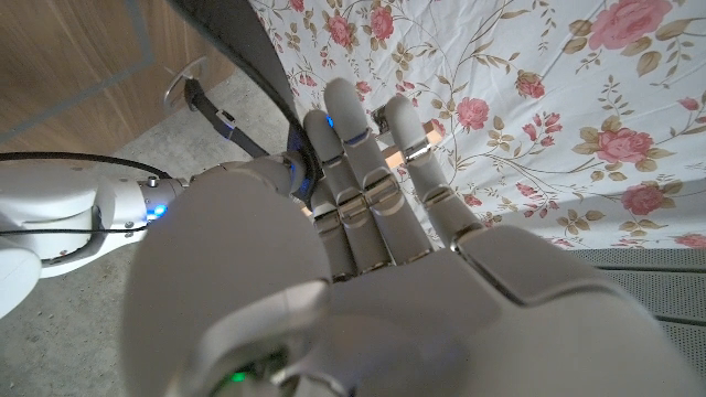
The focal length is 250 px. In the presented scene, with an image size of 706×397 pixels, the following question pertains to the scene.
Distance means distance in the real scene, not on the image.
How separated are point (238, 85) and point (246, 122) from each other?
0.114 metres

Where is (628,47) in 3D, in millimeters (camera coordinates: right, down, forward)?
(341, -175, 299)

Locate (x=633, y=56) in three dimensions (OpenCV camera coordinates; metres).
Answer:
(0.349, -0.166, 0.301)

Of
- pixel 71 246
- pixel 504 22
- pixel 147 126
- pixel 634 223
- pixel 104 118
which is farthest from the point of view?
pixel 147 126

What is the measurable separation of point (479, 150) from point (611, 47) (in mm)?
228

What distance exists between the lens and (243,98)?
77.9cm

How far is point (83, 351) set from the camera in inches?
20.59

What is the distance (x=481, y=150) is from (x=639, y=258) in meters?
1.138

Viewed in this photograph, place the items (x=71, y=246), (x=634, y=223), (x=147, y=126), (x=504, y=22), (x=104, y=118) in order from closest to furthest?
1. (x=71, y=246)
2. (x=504, y=22)
3. (x=634, y=223)
4. (x=104, y=118)
5. (x=147, y=126)

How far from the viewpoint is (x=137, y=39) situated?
1.364 feet

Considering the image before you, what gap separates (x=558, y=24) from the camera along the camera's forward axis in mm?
323

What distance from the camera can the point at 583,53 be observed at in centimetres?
32.6

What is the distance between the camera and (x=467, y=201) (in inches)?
24.87

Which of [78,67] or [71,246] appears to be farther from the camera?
[78,67]

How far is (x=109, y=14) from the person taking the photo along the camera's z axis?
0.353m

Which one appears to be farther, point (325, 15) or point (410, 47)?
point (325, 15)

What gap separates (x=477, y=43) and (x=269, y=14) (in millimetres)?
491

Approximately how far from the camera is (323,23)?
53.3cm

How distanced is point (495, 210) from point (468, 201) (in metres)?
0.064

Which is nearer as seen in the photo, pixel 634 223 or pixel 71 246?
pixel 71 246

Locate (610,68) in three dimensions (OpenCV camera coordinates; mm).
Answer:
(341, -162, 319)

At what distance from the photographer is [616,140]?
1.187 feet

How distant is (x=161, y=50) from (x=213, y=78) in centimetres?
23.5
